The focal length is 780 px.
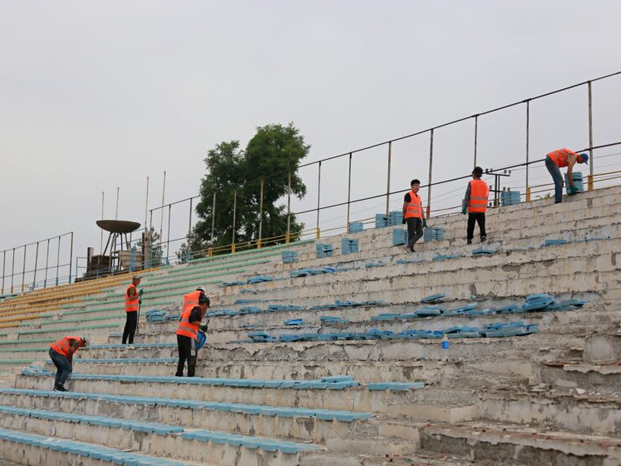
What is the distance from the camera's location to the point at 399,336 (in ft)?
28.4

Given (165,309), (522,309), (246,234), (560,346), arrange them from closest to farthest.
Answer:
(560,346) < (522,309) < (165,309) < (246,234)

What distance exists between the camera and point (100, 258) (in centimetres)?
3141

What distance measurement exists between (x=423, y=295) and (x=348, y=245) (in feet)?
18.6

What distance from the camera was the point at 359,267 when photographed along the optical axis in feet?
43.0

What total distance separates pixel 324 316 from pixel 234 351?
4.28 feet

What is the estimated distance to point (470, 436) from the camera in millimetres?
5307

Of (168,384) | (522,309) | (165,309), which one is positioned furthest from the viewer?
(165,309)

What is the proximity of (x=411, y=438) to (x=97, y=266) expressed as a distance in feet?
87.7

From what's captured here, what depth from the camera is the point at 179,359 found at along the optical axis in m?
10.3

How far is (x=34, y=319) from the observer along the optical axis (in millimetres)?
22132

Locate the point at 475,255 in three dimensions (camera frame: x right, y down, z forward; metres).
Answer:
(2.34, 0.31, 11.06)

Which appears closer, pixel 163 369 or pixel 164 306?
pixel 163 369

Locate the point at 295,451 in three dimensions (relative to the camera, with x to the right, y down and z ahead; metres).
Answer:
(-0.12, 1.81, 6.46)

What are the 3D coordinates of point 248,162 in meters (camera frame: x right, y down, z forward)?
(-3.05, -3.43, 37.94)

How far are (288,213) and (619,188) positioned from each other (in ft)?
36.8

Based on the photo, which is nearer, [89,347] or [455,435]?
[455,435]

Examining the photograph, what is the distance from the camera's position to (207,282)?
18603mm

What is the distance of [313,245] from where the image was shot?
62.0ft

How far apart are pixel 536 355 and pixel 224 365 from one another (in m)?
4.58

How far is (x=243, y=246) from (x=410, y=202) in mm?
20593

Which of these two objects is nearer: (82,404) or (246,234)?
(82,404)

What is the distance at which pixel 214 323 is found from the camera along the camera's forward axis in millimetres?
12885
